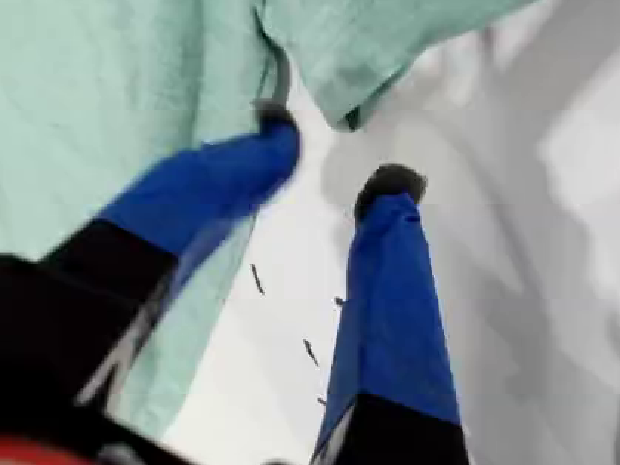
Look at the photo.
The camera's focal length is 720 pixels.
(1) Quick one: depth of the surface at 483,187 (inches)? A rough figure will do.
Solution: 9 inches
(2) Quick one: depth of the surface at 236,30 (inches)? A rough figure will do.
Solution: 10 inches
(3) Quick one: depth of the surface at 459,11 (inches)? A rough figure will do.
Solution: 8 inches
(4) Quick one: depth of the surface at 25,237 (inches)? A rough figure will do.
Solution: 16 inches
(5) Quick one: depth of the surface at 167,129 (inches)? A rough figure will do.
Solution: 12 inches
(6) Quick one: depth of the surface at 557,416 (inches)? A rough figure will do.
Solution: 9 inches
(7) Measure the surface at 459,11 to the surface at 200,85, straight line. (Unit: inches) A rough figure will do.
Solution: 4 inches
